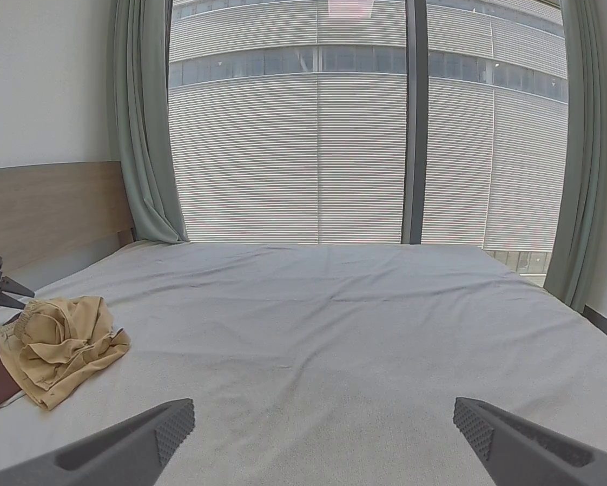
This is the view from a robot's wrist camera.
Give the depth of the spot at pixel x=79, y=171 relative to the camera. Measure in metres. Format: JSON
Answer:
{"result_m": 1.15}
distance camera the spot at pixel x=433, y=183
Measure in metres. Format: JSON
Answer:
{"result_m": 1.36}
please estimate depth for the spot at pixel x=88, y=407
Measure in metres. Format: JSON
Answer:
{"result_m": 0.39}
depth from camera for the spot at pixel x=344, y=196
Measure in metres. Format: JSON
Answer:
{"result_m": 1.53}
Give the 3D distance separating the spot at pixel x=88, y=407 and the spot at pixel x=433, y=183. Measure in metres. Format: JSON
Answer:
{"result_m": 1.57}
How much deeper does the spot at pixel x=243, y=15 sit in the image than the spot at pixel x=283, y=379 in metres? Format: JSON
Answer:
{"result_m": 0.85}
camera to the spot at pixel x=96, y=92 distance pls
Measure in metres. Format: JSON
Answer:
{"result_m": 1.27}
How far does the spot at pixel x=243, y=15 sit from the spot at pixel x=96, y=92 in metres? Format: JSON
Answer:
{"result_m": 0.92}
